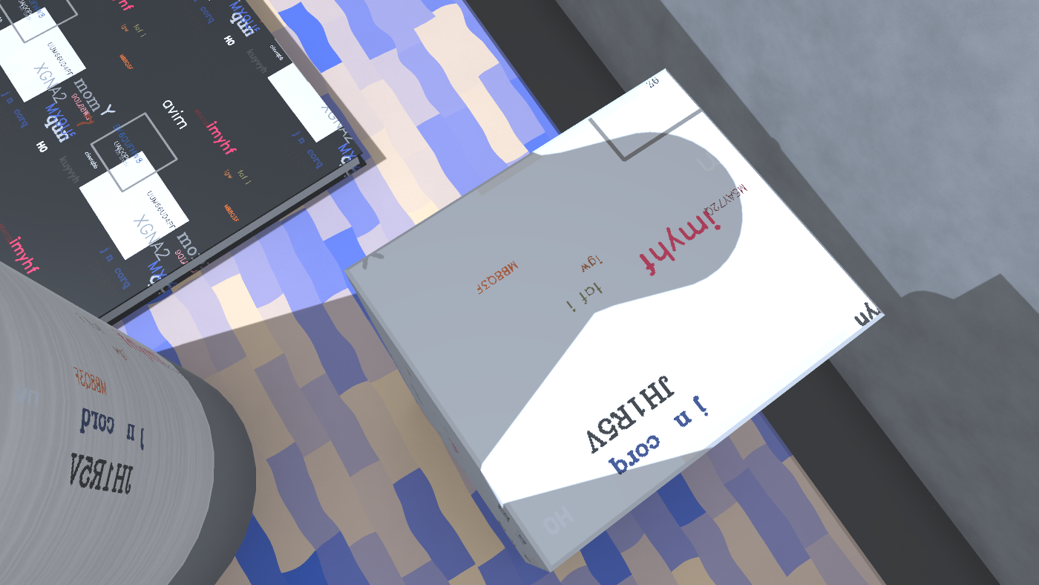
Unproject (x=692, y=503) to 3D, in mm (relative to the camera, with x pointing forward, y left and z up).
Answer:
(256, -57, -70)

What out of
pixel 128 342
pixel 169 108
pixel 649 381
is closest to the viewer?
pixel 649 381

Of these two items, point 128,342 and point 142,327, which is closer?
point 128,342

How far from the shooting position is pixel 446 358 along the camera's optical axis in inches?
5.45

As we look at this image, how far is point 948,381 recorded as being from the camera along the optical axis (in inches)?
28.78

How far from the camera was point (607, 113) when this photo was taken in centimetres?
15.5

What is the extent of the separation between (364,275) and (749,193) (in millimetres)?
75

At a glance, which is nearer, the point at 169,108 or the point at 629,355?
the point at 629,355

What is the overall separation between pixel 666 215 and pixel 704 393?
1.37 inches

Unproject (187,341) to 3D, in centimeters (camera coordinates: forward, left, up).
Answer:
(26.9, 11.6, -1.7)

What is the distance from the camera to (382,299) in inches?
5.57

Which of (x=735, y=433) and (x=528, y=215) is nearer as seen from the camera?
(x=528, y=215)

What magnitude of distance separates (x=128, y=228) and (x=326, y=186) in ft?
0.23

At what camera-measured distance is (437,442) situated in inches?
10.26

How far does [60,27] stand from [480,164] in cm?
17.0

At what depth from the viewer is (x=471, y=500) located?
0.26 m

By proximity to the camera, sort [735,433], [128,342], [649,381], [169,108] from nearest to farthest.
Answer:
[649,381] < [128,342] < [735,433] < [169,108]

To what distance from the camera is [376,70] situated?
1.004 ft

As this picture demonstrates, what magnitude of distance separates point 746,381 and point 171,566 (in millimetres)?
157

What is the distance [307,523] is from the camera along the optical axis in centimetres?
25.1

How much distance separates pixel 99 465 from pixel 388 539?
114mm

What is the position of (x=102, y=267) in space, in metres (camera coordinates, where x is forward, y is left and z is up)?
(0.267, 0.144, 0.009)

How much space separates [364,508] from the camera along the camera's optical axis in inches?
9.97
